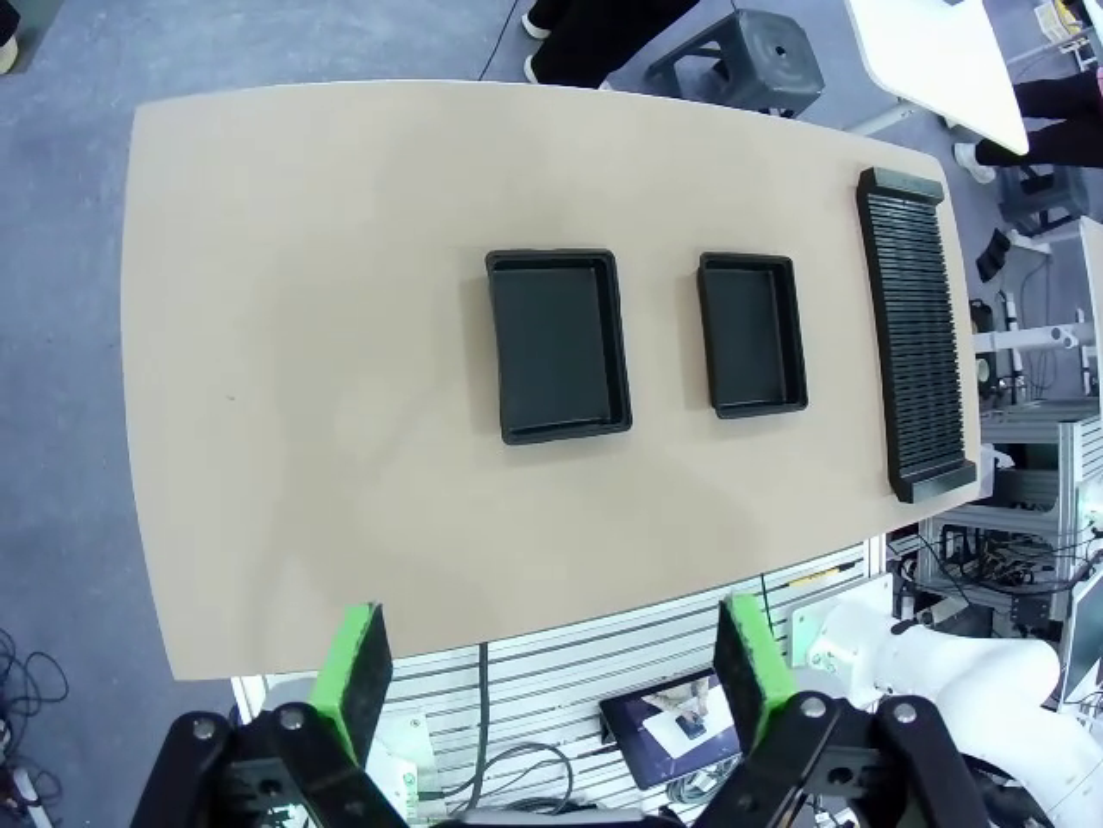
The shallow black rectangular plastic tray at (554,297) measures 12.9 cm across.
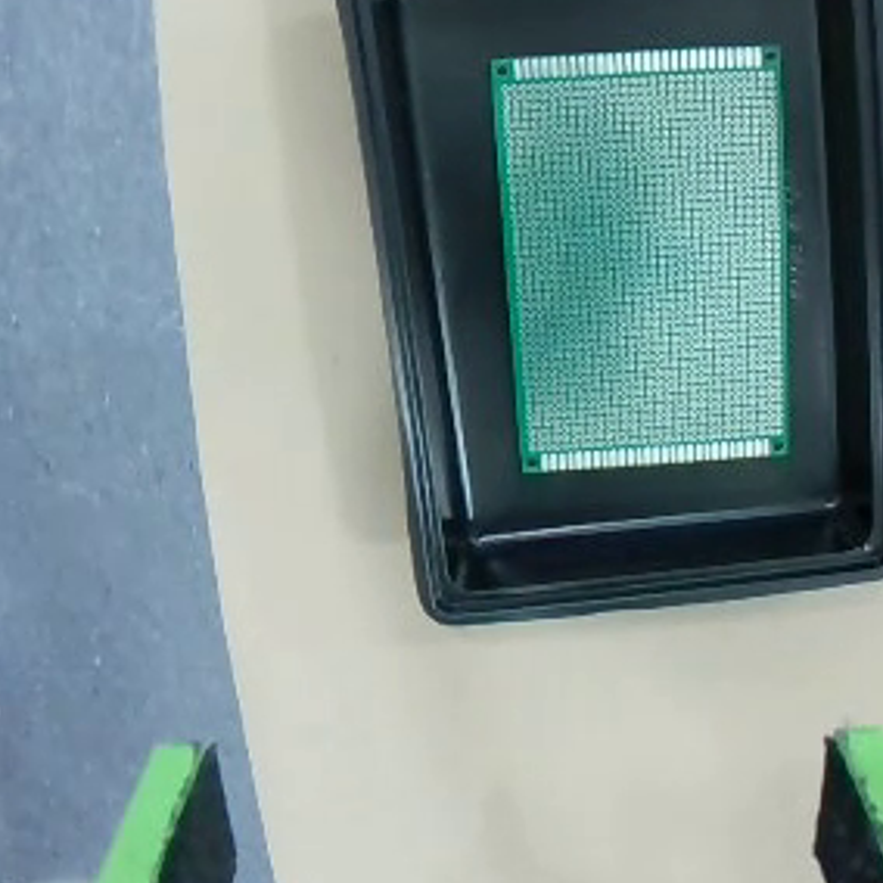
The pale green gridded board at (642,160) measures 7.9 cm across.
